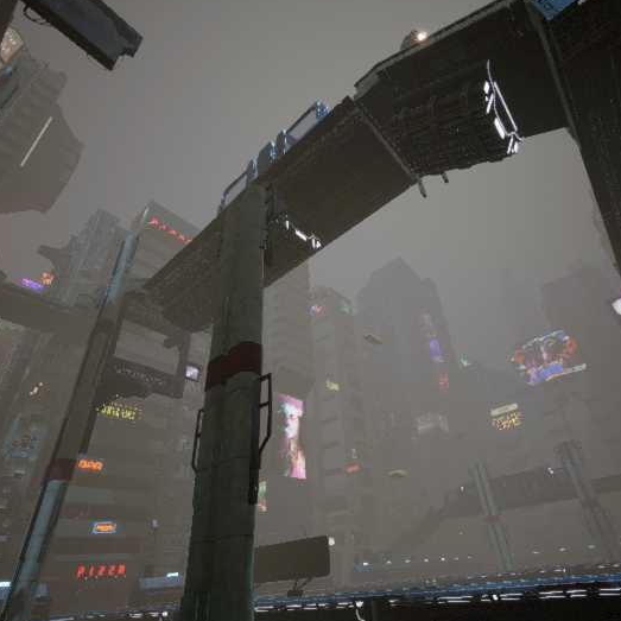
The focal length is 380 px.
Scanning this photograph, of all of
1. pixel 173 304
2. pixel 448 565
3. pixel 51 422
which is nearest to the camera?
pixel 173 304

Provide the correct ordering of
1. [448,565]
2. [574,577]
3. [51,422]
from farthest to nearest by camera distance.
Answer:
[448,565] → [51,422] → [574,577]

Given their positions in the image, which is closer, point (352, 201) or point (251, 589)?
point (251, 589)

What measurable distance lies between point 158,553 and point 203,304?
121ft

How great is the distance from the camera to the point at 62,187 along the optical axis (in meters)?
63.1

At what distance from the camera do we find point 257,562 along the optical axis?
82.7 ft

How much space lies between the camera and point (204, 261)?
23482 mm

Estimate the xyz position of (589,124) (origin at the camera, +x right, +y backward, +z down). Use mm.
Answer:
(10912, -14430, -7258)

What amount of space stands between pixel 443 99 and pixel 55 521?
25286 millimetres

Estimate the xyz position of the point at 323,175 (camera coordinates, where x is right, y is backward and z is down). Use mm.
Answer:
(702, -18919, -6608)

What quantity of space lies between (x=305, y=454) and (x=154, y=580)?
36.3 meters

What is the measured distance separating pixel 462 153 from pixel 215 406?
43.6 feet

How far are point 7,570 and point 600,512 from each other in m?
68.1

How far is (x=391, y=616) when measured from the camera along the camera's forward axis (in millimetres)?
12540

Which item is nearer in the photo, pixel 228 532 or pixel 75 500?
pixel 228 532

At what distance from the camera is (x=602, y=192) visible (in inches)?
686

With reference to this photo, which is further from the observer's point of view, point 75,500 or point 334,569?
point 334,569

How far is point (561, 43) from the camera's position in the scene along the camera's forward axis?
11338 millimetres

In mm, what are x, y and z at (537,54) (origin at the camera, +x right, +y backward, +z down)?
(7491, -12378, -8422)

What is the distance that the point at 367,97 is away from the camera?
16.9 m

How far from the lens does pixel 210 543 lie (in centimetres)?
976

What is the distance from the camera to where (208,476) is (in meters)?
10.6

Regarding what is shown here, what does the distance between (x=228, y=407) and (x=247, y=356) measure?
162 centimetres
